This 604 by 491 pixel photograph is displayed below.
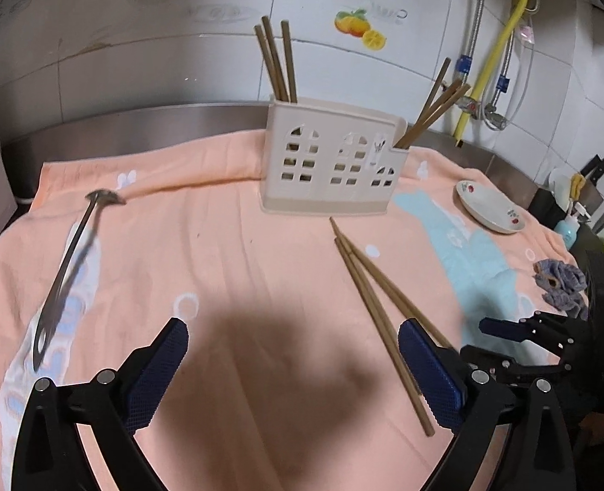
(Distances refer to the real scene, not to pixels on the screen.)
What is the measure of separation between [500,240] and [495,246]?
0.119 feet

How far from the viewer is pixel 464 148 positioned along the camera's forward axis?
0.51 m

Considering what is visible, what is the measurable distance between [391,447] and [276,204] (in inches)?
11.49

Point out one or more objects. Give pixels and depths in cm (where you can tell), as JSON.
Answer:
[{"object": "small white plate", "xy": [488, 205], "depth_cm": 49.3}, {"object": "cream utensil holder", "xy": [333, 162], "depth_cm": 30.2}, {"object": "metal spoon", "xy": [64, 269]}, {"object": "yellow hose", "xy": [499, 43]}, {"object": "grey cloth", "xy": [561, 282]}]

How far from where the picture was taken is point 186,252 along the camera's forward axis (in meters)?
0.25

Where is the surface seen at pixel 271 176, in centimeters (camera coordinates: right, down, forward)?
(-3.7, -8.2, 30.5)

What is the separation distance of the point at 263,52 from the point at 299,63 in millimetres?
167

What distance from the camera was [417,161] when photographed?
0.48 m

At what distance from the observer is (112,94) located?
26.3 centimetres

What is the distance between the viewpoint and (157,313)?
194 mm

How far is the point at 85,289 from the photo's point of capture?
0.629 feet

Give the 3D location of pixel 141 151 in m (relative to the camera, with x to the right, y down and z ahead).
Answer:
(-0.237, -0.141, 0.319)

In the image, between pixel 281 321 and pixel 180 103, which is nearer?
pixel 281 321

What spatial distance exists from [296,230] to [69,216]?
0.29m

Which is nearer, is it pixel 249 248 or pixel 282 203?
pixel 249 248

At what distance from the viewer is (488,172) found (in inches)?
23.04

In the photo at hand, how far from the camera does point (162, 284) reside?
0.715 feet

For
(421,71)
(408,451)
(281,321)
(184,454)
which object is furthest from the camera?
(421,71)
